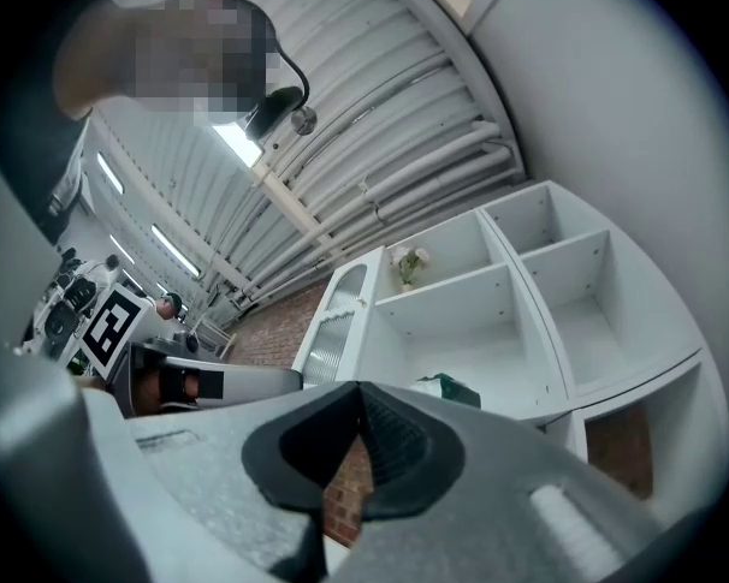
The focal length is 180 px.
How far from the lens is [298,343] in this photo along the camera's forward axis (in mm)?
1383

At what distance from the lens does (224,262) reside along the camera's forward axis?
2822mm

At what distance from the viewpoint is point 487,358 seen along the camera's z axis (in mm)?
473

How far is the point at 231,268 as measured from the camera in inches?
114.85

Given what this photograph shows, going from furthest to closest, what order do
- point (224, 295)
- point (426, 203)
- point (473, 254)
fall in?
point (224, 295) > point (426, 203) > point (473, 254)

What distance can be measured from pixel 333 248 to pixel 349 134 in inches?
41.33

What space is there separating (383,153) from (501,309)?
1.556m

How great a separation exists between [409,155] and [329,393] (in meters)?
1.795

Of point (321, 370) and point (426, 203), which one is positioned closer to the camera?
point (321, 370)

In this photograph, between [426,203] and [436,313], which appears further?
[426,203]

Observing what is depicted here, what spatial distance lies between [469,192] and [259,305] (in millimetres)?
3511

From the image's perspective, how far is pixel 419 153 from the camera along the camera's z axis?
1300 mm

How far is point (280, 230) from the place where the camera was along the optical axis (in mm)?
2180

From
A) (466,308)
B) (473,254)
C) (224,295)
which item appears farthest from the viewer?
(224,295)

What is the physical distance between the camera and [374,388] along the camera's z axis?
9.6cm

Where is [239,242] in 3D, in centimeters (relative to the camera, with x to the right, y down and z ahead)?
(-196.4, -77.8, 248.3)

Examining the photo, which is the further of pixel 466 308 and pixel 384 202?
pixel 384 202

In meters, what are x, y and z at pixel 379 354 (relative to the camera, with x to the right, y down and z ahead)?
(0.045, 0.188, 0.530)

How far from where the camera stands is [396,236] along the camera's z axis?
59.37 inches

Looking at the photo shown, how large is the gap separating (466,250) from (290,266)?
2.003 m

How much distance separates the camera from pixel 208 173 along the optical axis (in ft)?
5.445

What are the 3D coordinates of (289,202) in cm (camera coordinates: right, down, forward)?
(-77.1, -91.7, 167.8)

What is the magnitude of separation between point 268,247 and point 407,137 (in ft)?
7.300
